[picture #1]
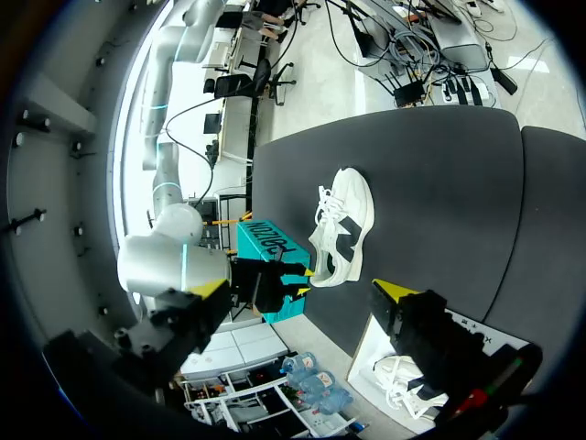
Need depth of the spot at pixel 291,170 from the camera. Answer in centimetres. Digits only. 74
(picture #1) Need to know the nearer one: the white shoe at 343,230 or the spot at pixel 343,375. white shoe at 343,230
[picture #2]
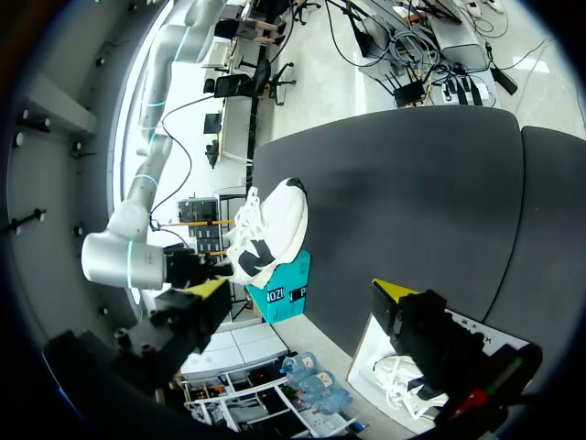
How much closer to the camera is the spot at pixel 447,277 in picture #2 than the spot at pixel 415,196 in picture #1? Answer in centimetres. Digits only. 6
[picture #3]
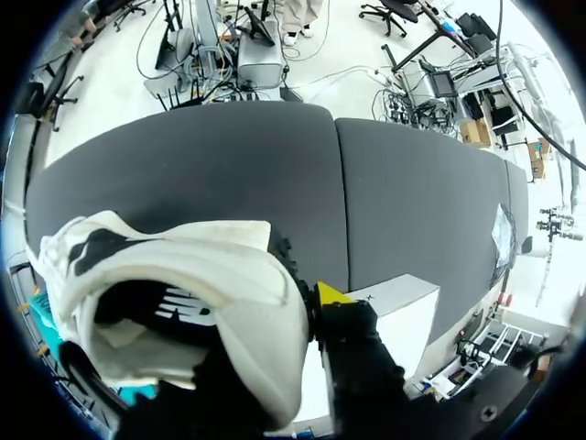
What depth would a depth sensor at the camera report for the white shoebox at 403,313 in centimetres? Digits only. 26
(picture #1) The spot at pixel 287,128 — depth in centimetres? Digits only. 226
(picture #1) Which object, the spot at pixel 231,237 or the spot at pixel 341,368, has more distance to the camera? spot at pixel 231,237
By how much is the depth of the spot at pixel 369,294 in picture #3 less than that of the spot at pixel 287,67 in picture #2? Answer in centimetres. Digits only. 186
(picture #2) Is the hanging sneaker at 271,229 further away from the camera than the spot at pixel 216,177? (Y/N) N
